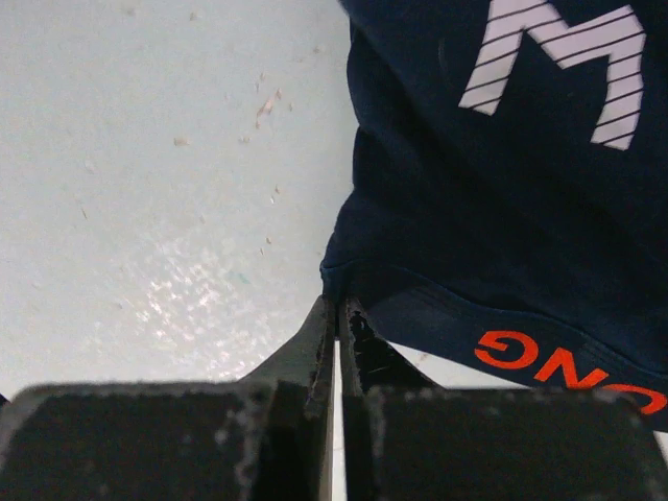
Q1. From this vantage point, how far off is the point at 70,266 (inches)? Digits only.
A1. 6.5

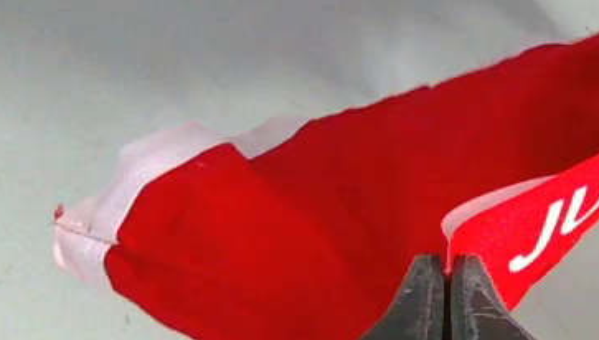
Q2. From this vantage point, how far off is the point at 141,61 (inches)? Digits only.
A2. 17.5

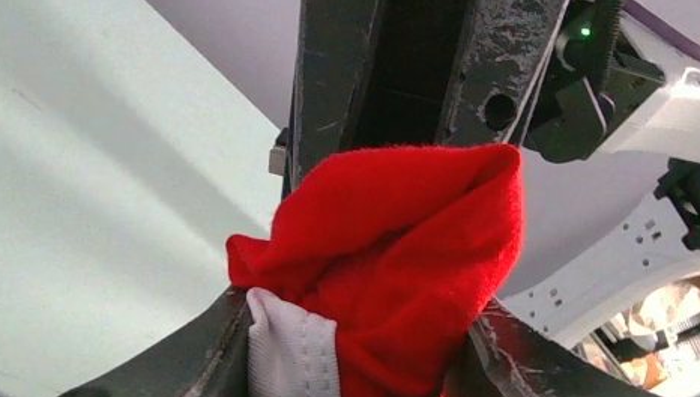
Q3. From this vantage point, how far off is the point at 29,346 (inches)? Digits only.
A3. 14.9

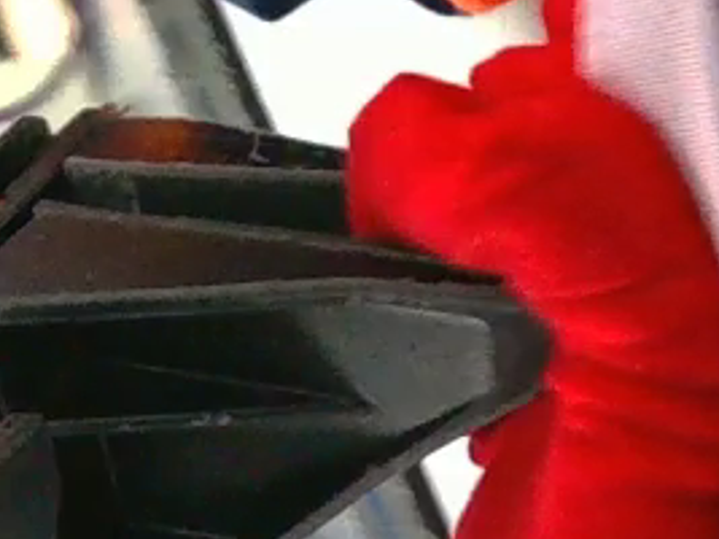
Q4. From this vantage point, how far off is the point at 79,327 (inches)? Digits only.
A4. 6.1

